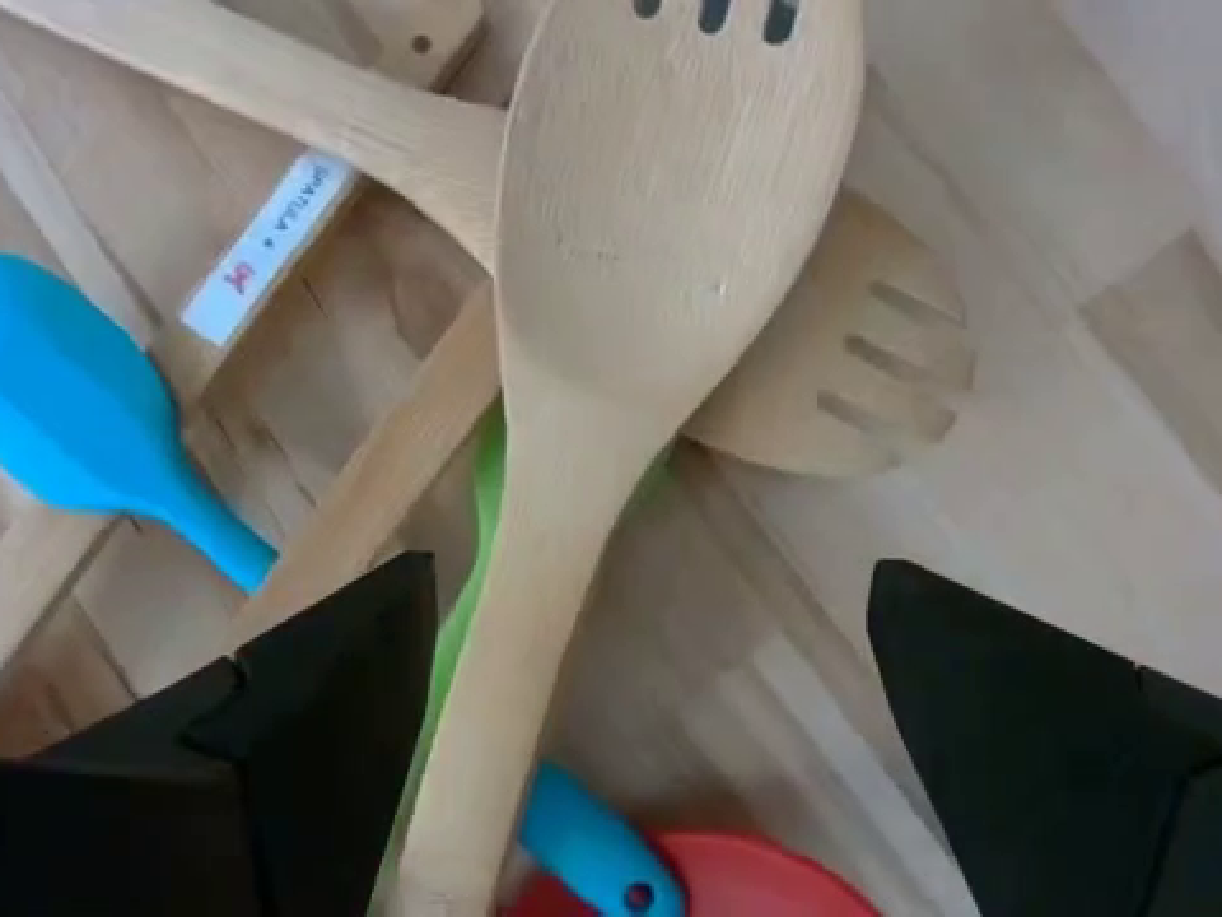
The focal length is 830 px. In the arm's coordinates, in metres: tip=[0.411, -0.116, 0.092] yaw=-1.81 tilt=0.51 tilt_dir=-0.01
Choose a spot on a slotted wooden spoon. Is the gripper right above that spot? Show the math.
Slotted wooden spoon: at (655, 255)
Spot straight below the gripper: (673, 600)
Offset right in the image: about -0.001 m
Offset up in the image: about 0.062 m
Image right, in the arm's axes = (cos(yaw), sin(yaw)) = (cos(-1.81), sin(-1.81)) = (-0.237, -0.972)
Image up, in the arm's axes = (-sin(yaw), cos(yaw)) = (0.972, -0.237)
Move = offset right * image right + offset up * image up = -0.001 * (-0.237, -0.972) + 0.062 * (0.972, -0.237) = (0.061, -0.014) m
Target = tip + move = (0.411, -0.116) + (0.061, -0.014) = (0.472, -0.130) m
Distance to move = sqrt(0.061^2 + (-0.014)^2) = 0.063 m
Lined up (within 0.02 m)? 0.063 >= 0.02, so no
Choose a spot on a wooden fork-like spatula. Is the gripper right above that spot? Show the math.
Wooden fork-like spatula: at (871, 370)
Spot straight below the gripper: (673, 600)
Offset right in the image: about 0.039 m
Offset up in the image: about 0.042 m
Image right, in the arm's axes = (cos(yaw), sin(yaw)) = (cos(-1.81), sin(-1.81)) = (-0.237, -0.972)
Image up, in the arm's axes = (-sin(yaw), cos(yaw)) = (0.972, -0.237)
Move = offset right * image right + offset up * image up = 0.039 * (-0.237, -0.972) + 0.042 * (0.972, -0.237) = (0.032, -0.048) m
Target = tip + move = (0.411, -0.116) + (0.032, -0.048) = (0.443, -0.164) m
Distance to move = sqrt(0.032^2 + (-0.048)^2) = 0.058 m
Lined up (within 0.02 m)? 0.058 >= 0.02, so no
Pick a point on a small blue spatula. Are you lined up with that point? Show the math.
Small blue spatula: at (57, 411)
Spot straight below the gripper: (673, 600)
Offset right in the image: about -0.123 m
Offset up in the image: about 0.038 m
Image right, in the arm's axes = (cos(yaw), sin(yaw)) = (cos(-1.81), sin(-1.81)) = (-0.237, -0.972)
Image up, in the arm's axes = (-sin(yaw), cos(yaw)) = (0.972, -0.237)
Move = offset right * image right + offset up * image up = -0.123 * (-0.237, -0.972) + 0.038 * (0.972, -0.237) = (0.066, 0.111) m
Target = tip + move = (0.411, -0.116) + (0.066, 0.111) = (0.477, -0.005) m
Distance to move = sqrt(0.066^2 + 0.111^2) = 0.129 m
Lined up (within 0.02 m)? 0.129 >= 0.02, so no
